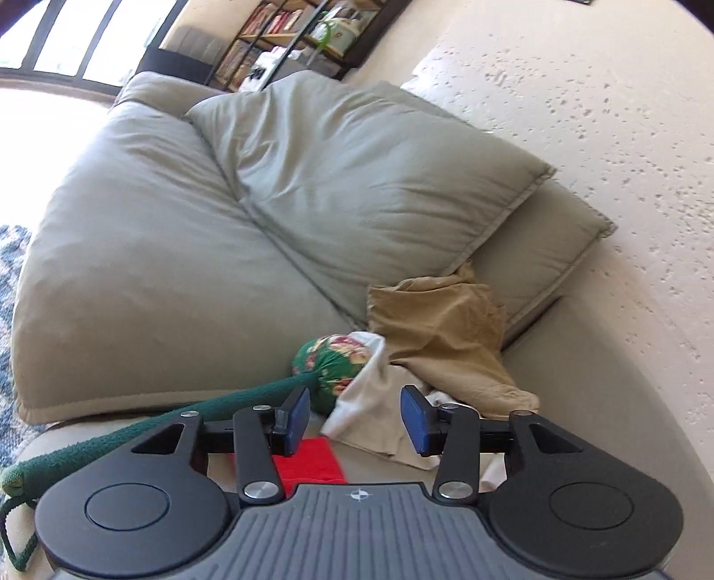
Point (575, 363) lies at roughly 19 in from the camera.
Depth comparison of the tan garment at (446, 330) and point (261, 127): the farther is point (261, 127).
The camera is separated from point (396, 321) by 16 in.
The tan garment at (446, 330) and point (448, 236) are 6 in apart.
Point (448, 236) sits 18 in from the camera.
